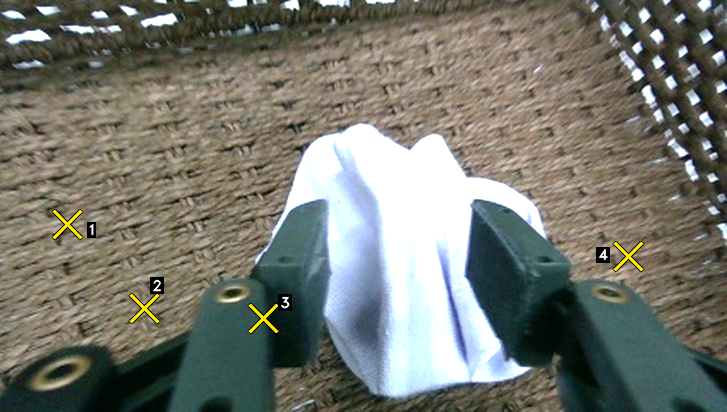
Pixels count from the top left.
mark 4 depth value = 18.1 cm
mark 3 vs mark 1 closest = mark 3
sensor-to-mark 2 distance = 14.1 cm
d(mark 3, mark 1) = 12.6 cm
